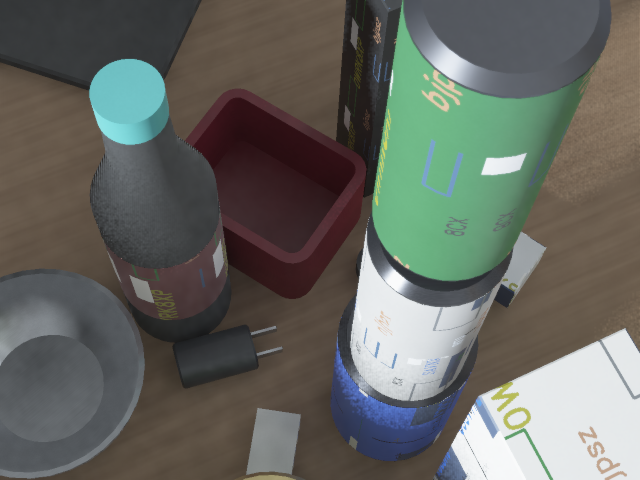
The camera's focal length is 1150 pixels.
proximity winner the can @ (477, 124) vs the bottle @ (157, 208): the can
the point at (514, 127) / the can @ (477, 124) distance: 0.4 inches
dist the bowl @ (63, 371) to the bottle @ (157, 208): 6.9 inches
